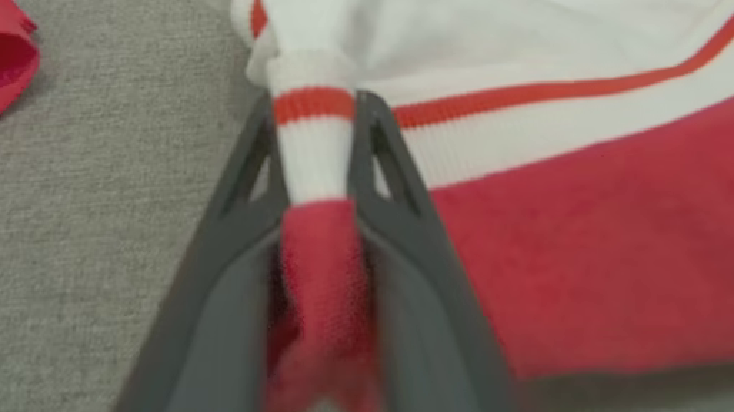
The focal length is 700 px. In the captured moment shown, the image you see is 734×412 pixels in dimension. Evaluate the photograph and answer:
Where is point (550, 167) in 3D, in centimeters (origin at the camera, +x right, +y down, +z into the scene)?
(3.8, -0.9, 15.0)

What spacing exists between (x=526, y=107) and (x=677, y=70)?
0.04m

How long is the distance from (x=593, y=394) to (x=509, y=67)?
0.230 feet

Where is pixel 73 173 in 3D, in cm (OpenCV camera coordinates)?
(-7.6, -0.8, 17.7)

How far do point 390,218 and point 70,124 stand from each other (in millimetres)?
137

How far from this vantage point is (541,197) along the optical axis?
148 mm

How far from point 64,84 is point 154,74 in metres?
0.03

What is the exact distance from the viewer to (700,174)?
15.2 cm

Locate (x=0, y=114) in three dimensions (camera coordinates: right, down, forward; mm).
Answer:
(-104, -25, 188)

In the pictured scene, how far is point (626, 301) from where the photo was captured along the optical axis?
147 mm

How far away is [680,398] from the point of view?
152mm

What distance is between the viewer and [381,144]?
0.10 meters

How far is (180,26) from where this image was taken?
0.21 metres

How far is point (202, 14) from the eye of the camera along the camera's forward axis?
0.22 metres

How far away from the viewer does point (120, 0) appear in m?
0.22

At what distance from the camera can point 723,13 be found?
0.600 ft
